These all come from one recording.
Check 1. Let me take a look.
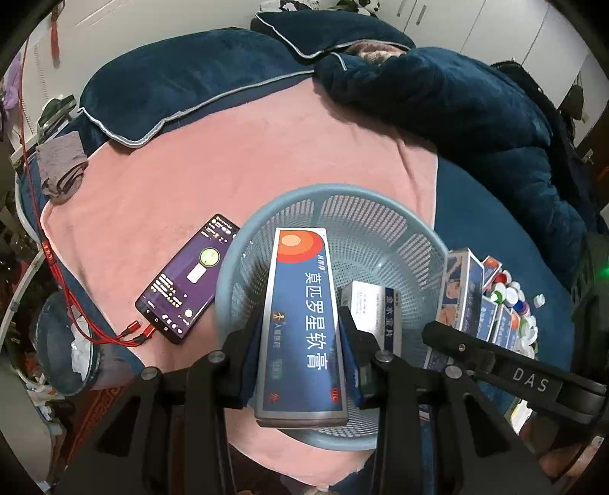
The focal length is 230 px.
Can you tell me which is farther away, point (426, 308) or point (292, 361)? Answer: point (426, 308)
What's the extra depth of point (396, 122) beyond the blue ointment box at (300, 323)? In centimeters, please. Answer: 37.9
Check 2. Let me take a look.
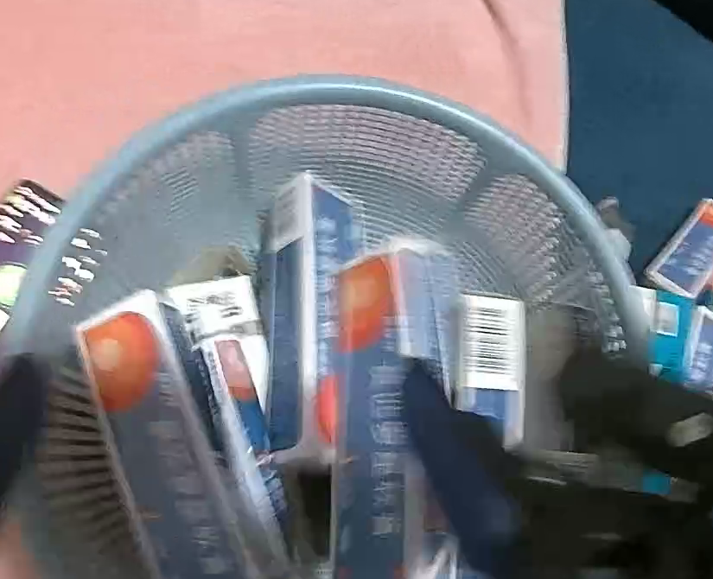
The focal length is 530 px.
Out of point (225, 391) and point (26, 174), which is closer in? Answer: point (225, 391)
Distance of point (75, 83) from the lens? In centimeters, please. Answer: 27.1
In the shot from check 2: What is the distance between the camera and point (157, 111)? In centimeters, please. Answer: 28.3
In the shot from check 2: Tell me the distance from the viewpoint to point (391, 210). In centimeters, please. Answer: 26.9
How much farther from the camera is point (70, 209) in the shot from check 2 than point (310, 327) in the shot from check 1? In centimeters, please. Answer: 5.7
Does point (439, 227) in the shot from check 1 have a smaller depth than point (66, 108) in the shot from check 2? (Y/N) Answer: N
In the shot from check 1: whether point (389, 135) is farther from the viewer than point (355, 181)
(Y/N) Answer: Y
